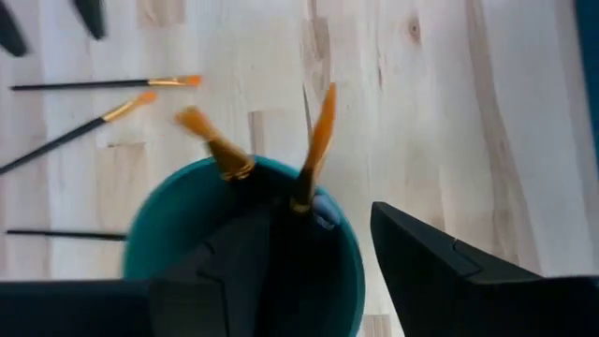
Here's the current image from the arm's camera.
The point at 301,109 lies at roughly 8.9in from the camera.
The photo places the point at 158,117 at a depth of 9.5in.
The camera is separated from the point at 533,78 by 8.0in.
